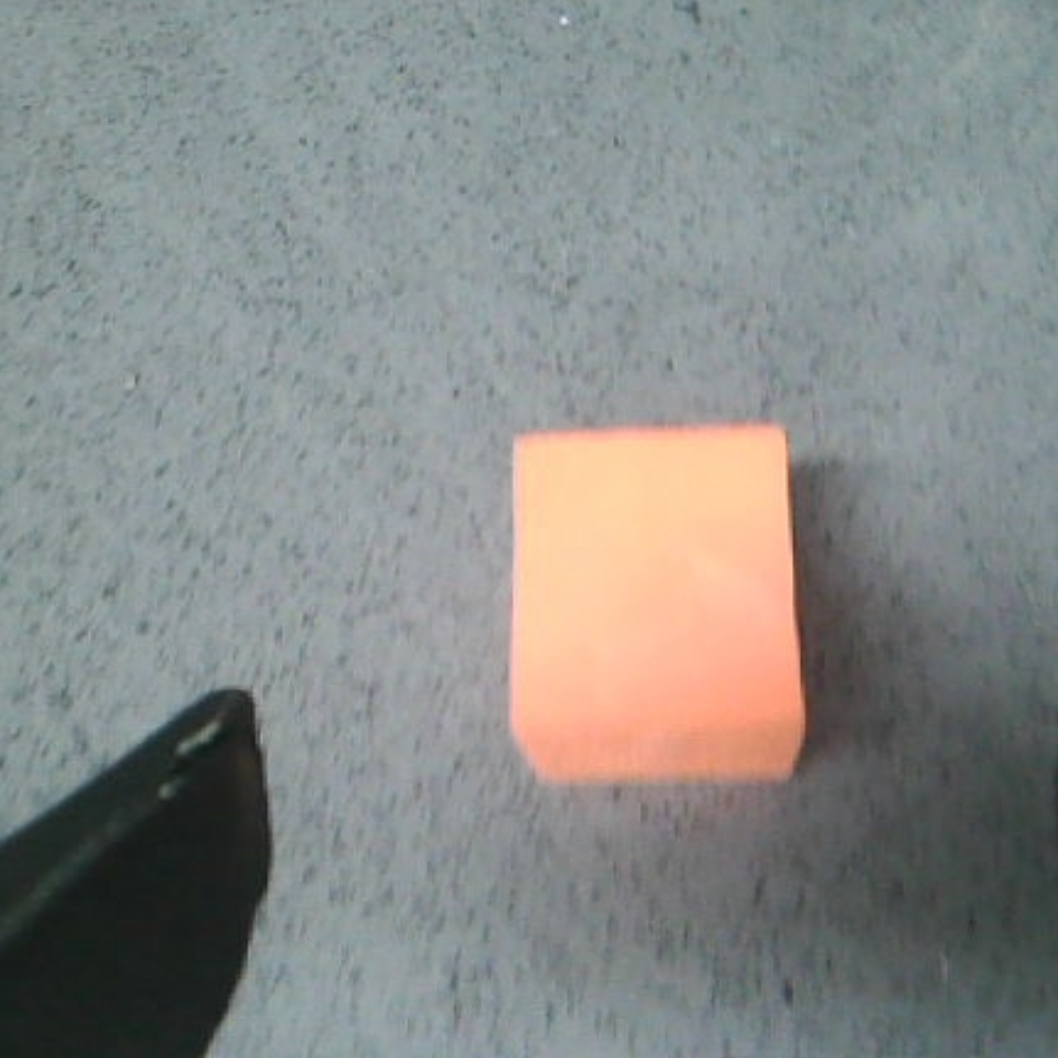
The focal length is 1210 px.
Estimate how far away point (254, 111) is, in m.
0.38
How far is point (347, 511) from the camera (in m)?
0.32
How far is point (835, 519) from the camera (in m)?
0.32
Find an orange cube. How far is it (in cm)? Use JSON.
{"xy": [654, 629], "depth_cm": 24.2}
